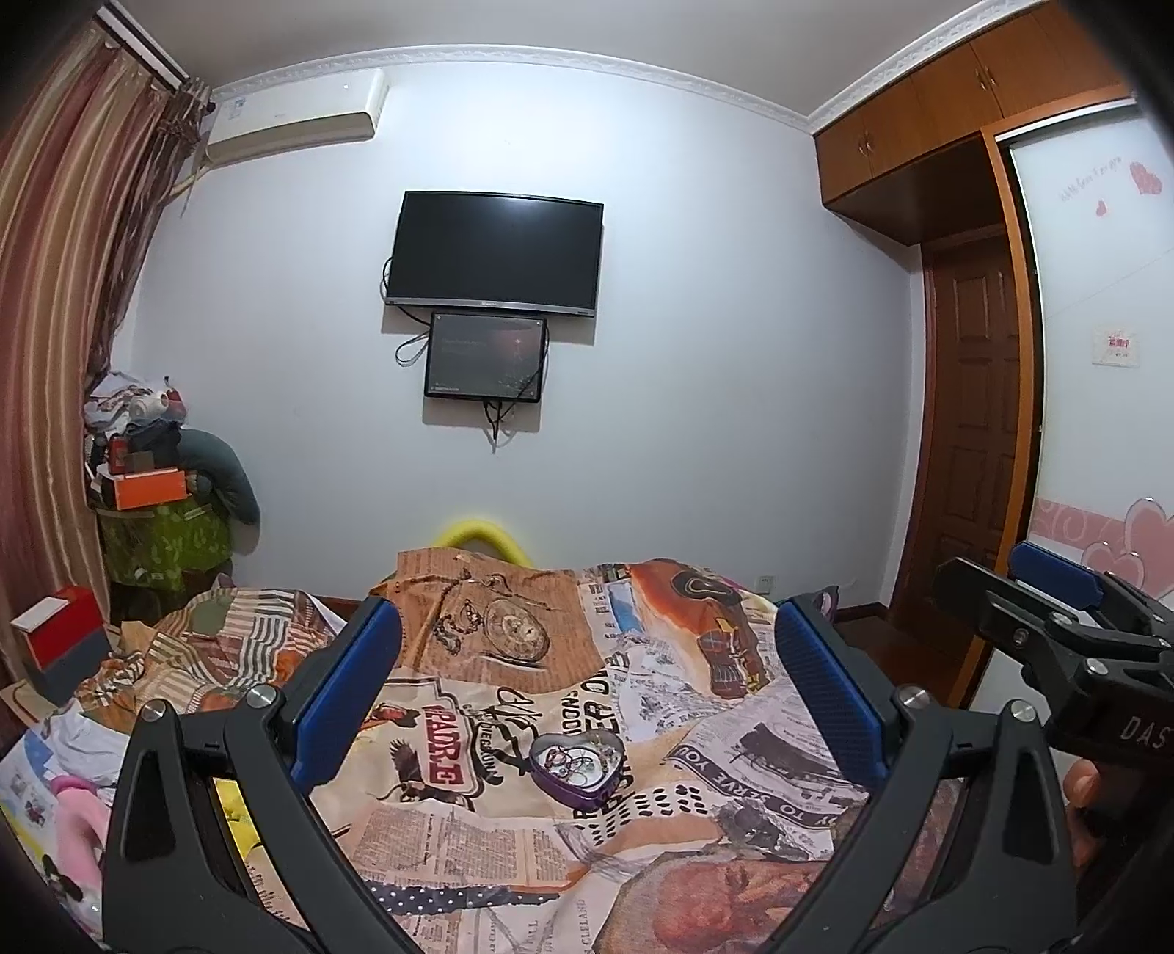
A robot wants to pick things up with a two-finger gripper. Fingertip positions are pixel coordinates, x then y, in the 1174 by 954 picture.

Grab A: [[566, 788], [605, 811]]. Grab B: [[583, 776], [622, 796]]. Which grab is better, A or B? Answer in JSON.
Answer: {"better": "B", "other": "finger_hits_object"}

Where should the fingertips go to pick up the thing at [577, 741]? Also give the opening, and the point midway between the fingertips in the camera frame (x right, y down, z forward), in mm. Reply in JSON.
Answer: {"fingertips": [[548, 799], [580, 773]], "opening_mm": 52, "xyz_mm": [-23, 312, 370]}

